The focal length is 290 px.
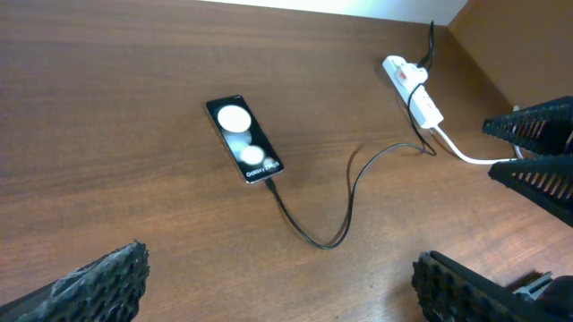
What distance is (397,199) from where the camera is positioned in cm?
53.0

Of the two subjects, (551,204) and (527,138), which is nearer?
(551,204)

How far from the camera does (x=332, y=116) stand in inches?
22.95

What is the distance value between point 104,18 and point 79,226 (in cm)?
39.3

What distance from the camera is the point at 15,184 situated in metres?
0.347

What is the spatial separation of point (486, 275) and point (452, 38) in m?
0.794

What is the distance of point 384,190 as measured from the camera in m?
0.530

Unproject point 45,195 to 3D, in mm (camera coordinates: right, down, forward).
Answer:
(-295, 41, 351)

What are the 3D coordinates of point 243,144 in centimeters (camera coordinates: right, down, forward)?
(-7.1, -2.8, 47.4)

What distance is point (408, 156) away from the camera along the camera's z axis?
0.598 m

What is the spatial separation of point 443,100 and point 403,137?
229mm

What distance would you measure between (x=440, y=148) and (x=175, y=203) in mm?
561

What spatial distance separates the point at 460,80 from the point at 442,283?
0.923 metres

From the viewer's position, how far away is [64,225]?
0.342 metres

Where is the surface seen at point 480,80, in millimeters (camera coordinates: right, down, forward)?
(591, -250, 880)

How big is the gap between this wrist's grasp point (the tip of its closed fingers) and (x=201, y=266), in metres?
0.310

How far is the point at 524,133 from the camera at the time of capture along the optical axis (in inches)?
12.49

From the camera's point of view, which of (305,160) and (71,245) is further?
(305,160)

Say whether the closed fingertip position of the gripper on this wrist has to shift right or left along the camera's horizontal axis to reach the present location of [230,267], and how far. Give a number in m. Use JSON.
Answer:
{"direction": "left", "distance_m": 0.073}

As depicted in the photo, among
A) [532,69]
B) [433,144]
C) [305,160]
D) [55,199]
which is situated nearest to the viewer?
[55,199]

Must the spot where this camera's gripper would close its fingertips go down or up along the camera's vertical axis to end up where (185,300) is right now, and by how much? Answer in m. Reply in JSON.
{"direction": "down", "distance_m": 0.131}

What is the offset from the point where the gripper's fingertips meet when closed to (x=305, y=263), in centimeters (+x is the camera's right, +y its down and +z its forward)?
(2.8, 11.1, 32.0)

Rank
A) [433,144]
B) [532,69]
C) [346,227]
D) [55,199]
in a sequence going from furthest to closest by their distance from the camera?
[532,69] > [433,144] > [346,227] > [55,199]

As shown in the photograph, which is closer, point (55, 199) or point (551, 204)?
point (551, 204)

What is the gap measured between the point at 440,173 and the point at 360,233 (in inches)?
10.22

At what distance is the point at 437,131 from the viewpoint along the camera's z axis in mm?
670

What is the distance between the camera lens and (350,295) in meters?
0.412
